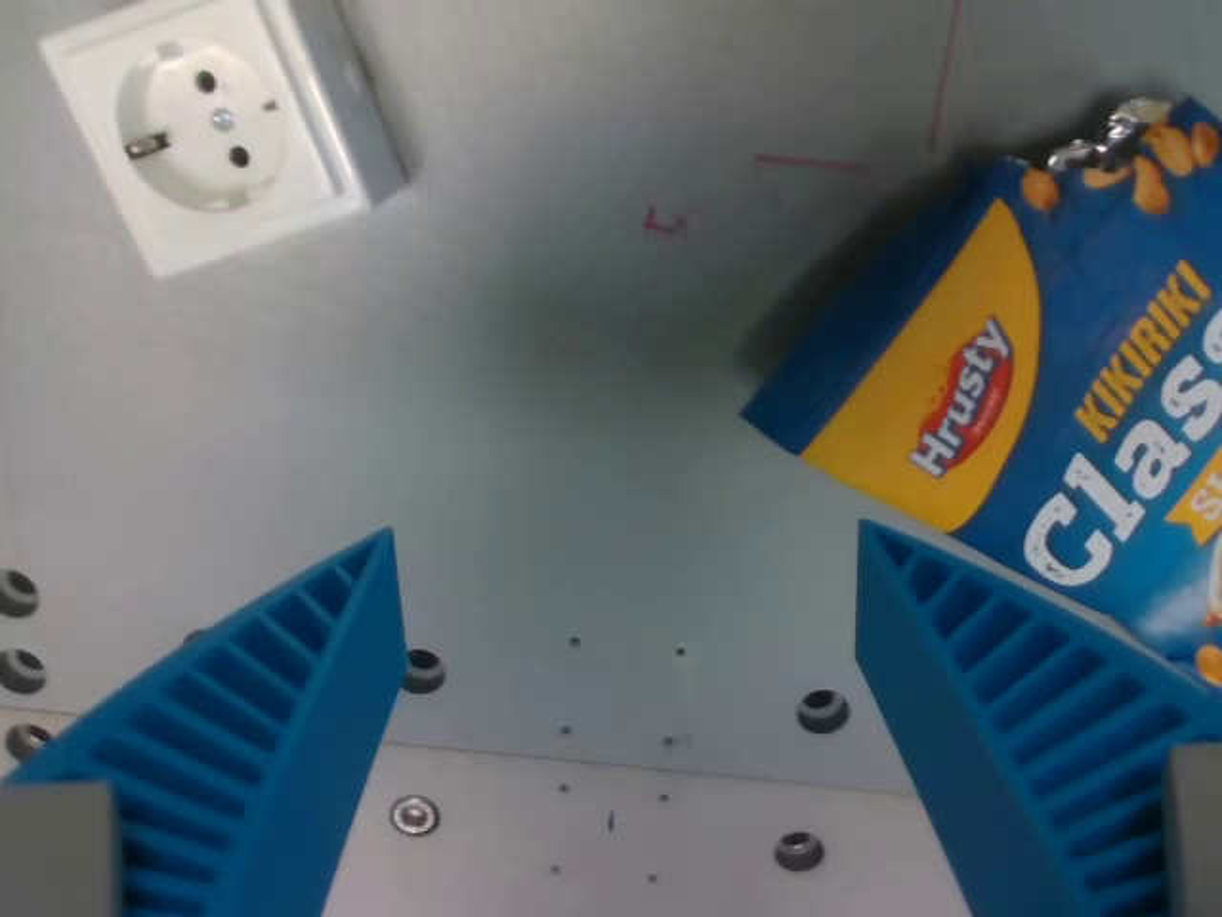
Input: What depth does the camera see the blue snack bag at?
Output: 318 mm
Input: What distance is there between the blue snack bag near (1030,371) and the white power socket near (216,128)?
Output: 224 mm
